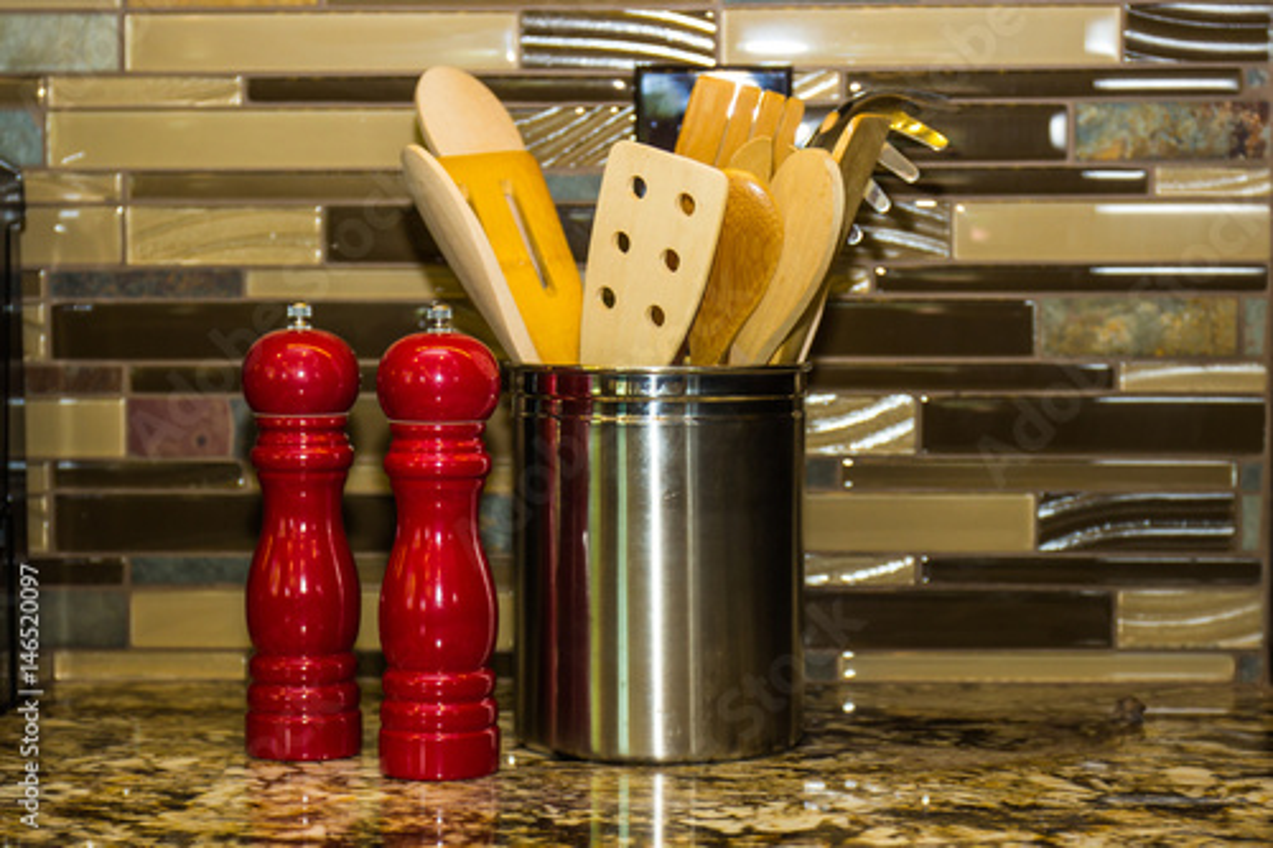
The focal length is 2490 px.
### How far is the wooden spatula near (647, 255) to the red pepper grinder near (439, 558)?
0.16 m

### Is the red pepper grinder near (439, 558) or the brown tile near (1034, 474) the nearer one?
the red pepper grinder

### From the camera, how far is the wooden spatula near (647, 255)?
1.10 m

### What is the true 3D distance from the metal canister near (660, 561) to the spot at pixel (968, 487)?
0.25 m

### From the camera's point of view, how much farther is the beige glass tile near (1034, 668) than the metal canister near (660, 561)?
0.19 m

### Please determine how far apart the spot at pixel (1085, 215) and the spot at pixel (1126, 159) are.
0.04 m

